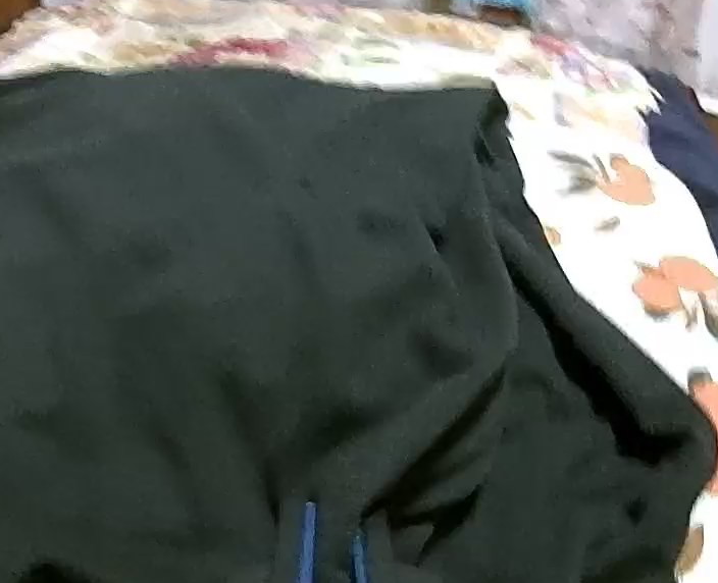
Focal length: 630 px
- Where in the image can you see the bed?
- column 631, row 235
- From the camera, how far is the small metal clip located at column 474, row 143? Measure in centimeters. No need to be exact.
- No small metal clip in view
